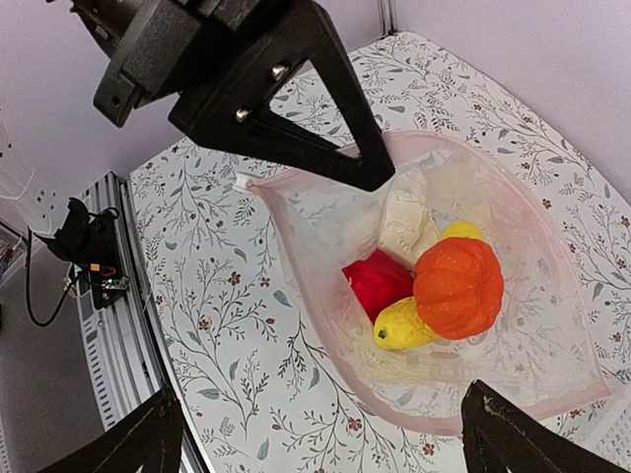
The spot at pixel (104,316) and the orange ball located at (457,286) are five hundred eighteen millimetres apart.
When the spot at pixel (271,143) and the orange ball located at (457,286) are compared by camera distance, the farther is the orange ball located at (457,286).
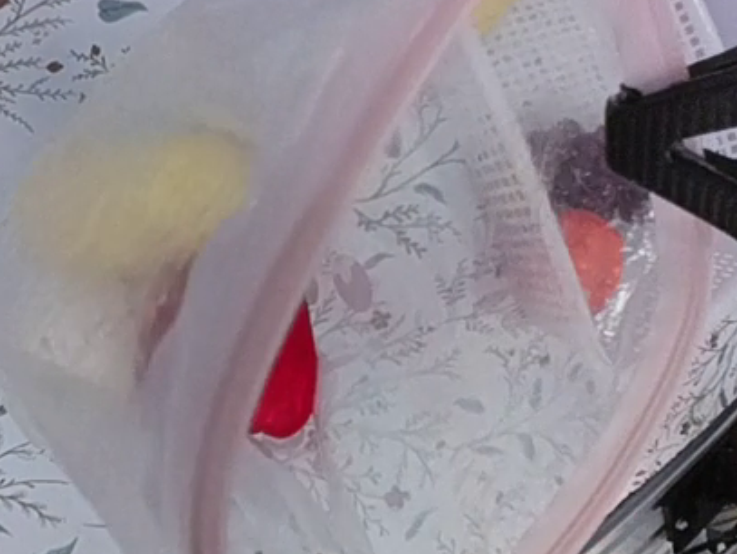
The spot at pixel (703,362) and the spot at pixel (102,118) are five hundred fifty-nine millimetres apart.
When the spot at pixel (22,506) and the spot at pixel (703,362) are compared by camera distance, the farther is the spot at pixel (703,362).
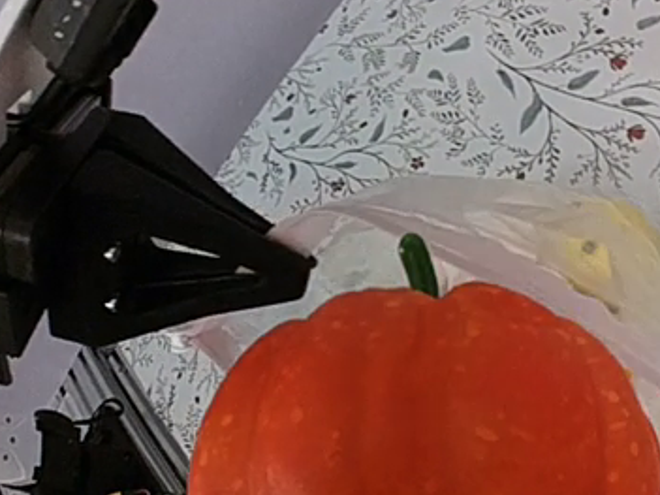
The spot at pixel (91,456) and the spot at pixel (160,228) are five hundred thirty-three millimetres apart.
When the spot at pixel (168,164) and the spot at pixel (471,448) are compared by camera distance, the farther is the spot at pixel (168,164).
